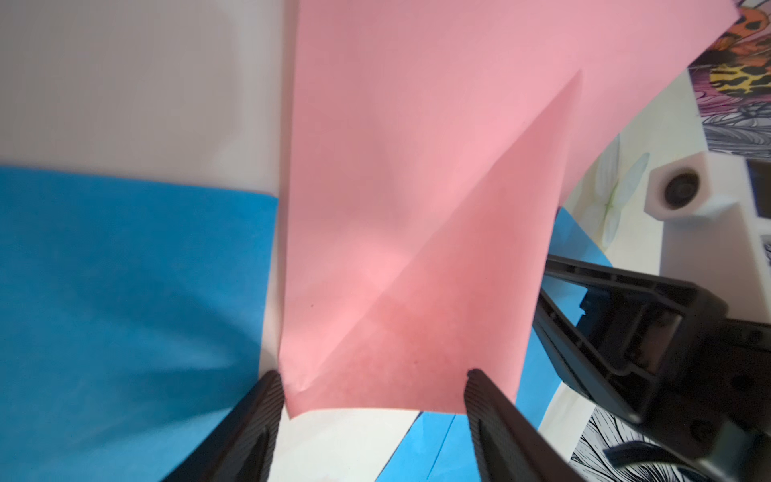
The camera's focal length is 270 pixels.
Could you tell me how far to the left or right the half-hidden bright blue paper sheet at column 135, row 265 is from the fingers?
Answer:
That's 5.5 centimeters to the left.
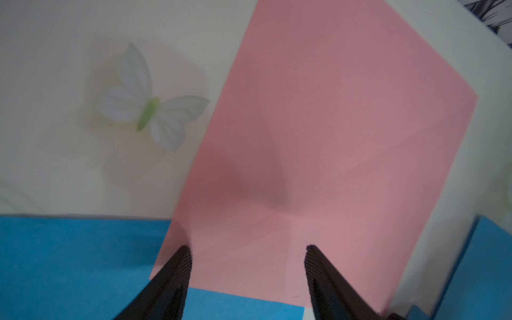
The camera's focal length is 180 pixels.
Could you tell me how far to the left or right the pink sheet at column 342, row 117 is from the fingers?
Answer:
That's 5.8 centimeters to the right.
